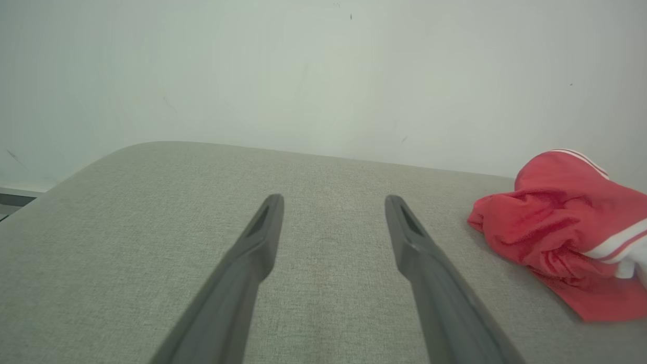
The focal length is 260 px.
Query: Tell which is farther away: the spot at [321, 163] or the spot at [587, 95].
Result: The more distant is the spot at [587, 95].
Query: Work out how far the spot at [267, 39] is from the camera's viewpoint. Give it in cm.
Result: It's 55.5 cm away.
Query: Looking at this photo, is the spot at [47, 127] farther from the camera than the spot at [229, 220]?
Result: Yes.
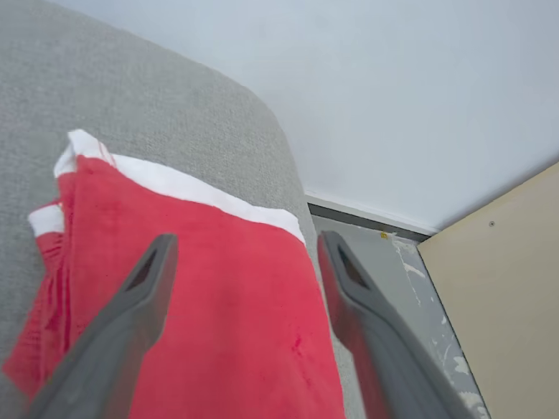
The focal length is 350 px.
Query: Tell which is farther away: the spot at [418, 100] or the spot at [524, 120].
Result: The more distant is the spot at [524, 120].
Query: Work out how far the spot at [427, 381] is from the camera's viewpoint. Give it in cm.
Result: It's 6.3 cm away.
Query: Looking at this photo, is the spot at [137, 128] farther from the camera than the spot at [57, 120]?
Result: Yes.
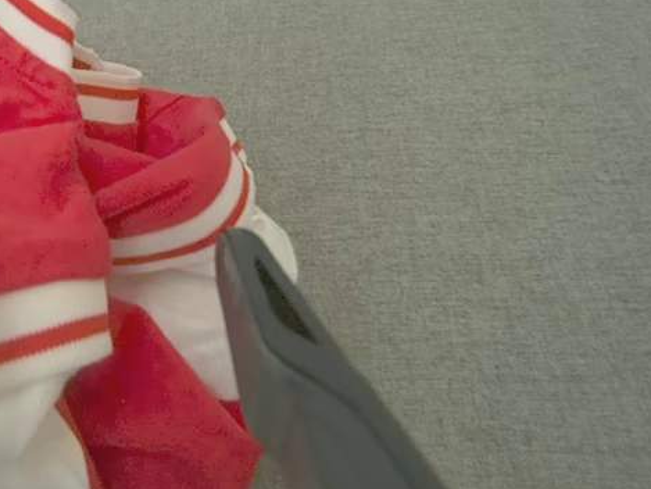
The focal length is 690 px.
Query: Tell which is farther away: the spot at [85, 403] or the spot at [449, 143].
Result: The more distant is the spot at [449, 143].
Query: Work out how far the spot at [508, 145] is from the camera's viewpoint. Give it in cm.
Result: It's 26.4 cm away.
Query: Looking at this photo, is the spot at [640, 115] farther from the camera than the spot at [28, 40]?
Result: Yes.
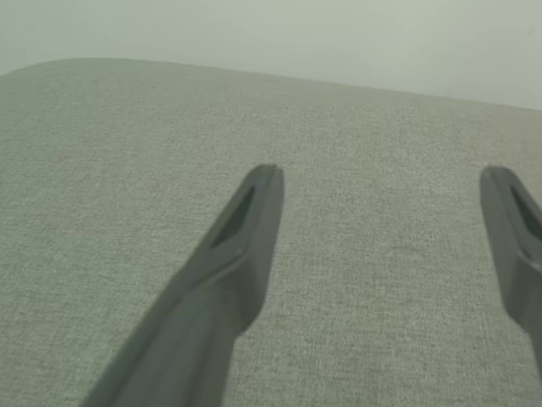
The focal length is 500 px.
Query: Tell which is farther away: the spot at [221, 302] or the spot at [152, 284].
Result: The more distant is the spot at [152, 284].
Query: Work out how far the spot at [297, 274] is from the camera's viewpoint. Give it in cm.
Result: It's 25.5 cm away.
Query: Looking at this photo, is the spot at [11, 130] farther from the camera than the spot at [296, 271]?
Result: Yes.
